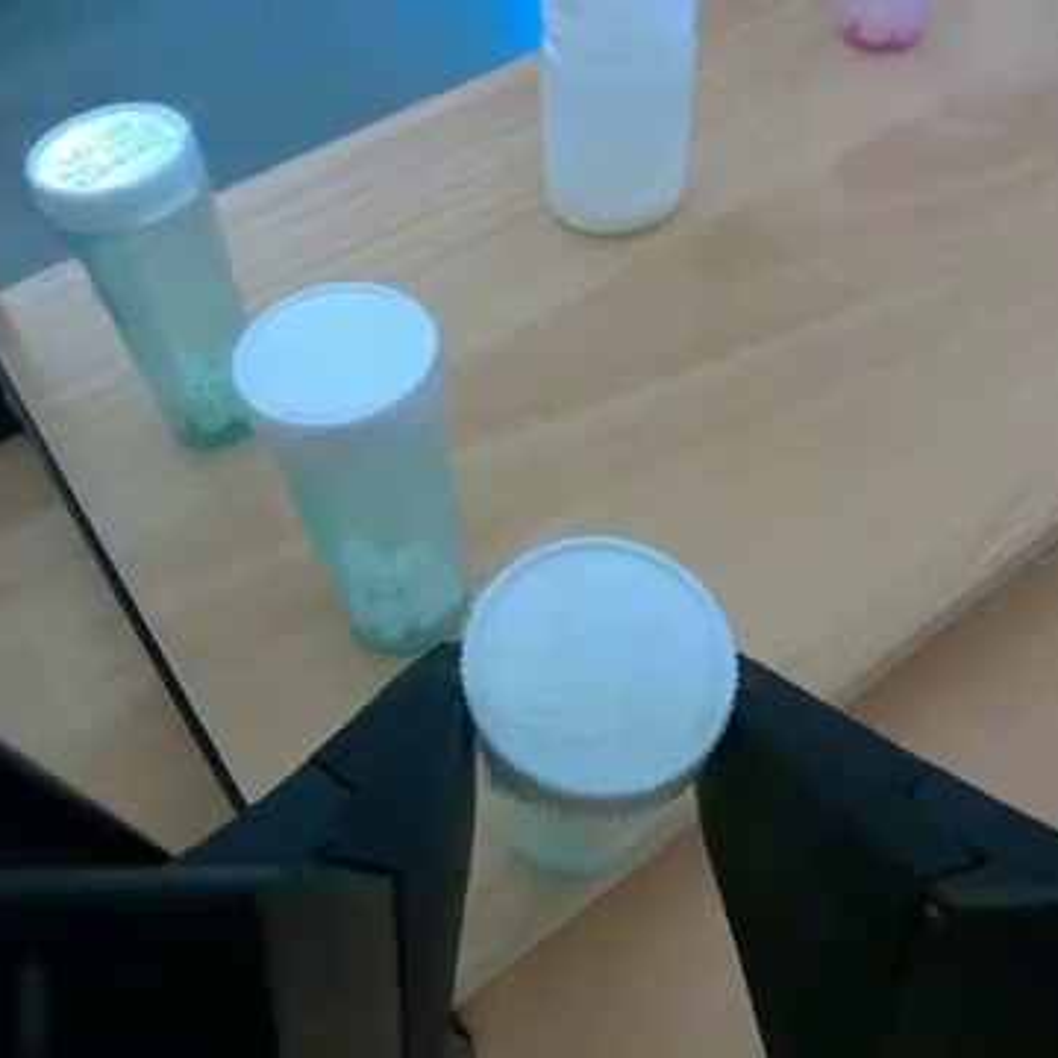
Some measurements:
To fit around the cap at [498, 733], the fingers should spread 2.6 cm.
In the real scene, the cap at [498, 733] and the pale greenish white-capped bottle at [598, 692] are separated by 1.0 cm, point to point.
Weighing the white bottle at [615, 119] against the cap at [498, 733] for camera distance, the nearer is the cap.
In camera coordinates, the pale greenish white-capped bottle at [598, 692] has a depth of 8.8 cm.
